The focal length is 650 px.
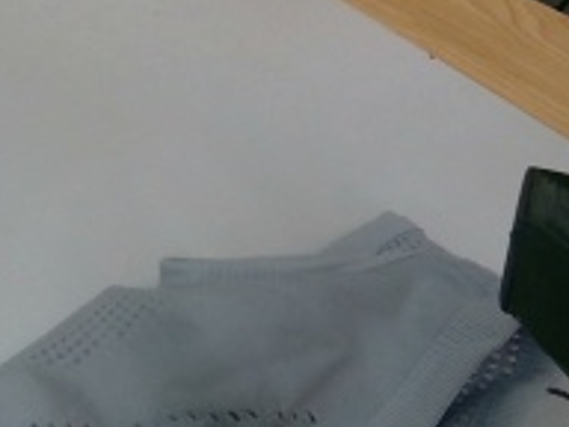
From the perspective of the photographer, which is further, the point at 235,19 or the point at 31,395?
the point at 235,19

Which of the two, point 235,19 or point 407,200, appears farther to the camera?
point 235,19

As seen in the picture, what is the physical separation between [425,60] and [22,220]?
7.92 inches

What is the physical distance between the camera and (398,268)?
0.219 meters

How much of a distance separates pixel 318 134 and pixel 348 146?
1.4cm

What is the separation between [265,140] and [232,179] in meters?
0.026

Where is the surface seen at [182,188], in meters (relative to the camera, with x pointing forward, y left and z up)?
(0.269, 0.043, 0.011)

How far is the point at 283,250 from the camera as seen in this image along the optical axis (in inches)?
9.94

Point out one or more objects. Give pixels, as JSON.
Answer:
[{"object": "garment", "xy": [244, 419]}]

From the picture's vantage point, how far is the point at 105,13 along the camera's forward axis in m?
0.340

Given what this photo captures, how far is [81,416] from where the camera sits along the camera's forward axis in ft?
0.637

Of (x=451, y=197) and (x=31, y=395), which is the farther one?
(x=451, y=197)

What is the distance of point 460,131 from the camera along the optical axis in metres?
0.291

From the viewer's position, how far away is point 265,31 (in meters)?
0.331

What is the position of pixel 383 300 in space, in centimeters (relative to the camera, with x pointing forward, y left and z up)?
(21.4, -3.0, -2.7)

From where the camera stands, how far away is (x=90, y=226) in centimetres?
25.5

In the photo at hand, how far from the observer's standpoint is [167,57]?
31.8 cm

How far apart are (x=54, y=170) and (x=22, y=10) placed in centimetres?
12.7
